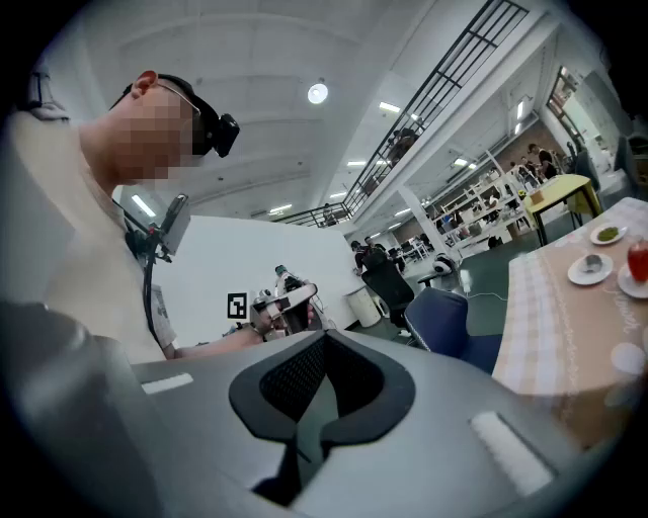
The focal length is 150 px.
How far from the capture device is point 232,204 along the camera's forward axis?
18.682ft

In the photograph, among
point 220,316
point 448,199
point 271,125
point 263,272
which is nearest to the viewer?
point 220,316

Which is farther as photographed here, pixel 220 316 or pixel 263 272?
pixel 263 272

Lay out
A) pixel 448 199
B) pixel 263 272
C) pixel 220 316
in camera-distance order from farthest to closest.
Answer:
pixel 448 199
pixel 263 272
pixel 220 316

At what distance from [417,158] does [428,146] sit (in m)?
0.380

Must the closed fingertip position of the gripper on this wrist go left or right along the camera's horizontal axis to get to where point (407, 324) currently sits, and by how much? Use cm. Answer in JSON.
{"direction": "right", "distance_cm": 36.1}

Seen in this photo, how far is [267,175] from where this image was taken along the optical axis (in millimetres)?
5226

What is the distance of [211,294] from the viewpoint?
6.936 feet

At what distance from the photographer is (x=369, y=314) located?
266.3 cm

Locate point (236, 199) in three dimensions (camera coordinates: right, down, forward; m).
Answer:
(-3.644, -2.276, 5.562)

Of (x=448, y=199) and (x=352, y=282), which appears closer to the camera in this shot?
(x=352, y=282)

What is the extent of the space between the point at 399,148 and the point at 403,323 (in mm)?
4410

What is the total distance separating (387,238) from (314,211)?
4295mm

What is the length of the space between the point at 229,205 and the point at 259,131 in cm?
336.7

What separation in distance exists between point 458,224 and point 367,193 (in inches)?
116.77

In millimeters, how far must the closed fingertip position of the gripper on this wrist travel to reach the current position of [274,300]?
213

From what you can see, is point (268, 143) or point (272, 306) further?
point (268, 143)

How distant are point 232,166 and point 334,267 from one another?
4.656 meters

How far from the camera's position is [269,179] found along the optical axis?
5.450m

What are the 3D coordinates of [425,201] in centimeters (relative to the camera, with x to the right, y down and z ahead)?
(260.3, -139.0, 344.6)

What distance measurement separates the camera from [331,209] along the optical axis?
18.801 ft

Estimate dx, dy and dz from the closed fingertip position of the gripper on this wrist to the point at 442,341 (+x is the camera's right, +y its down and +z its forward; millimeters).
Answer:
(542, 341, 435)

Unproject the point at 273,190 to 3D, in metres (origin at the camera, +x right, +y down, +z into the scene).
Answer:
(-2.205, -2.769, 6.088)

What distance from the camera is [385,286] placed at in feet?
5.033

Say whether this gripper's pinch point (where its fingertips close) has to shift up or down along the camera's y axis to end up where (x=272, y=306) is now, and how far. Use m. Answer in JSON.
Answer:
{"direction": "down", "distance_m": 0.049}

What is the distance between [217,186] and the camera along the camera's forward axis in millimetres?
4543

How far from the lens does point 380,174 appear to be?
4.199m
